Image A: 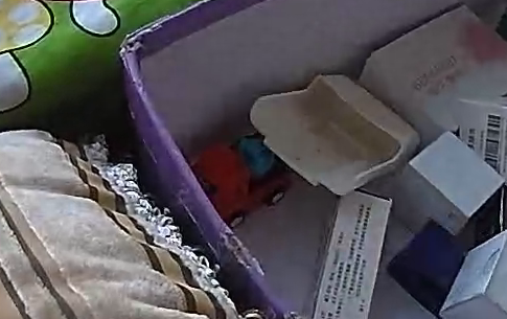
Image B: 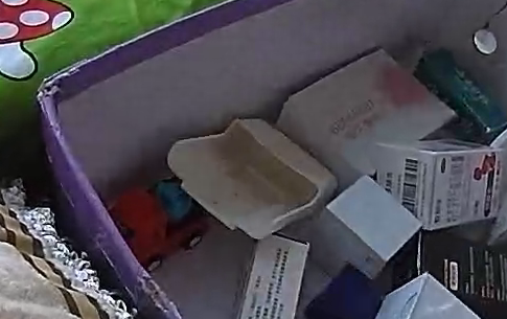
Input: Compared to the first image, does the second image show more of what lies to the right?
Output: yes
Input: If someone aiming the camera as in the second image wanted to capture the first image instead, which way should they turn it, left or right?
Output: left
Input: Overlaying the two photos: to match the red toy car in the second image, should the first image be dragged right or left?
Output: left
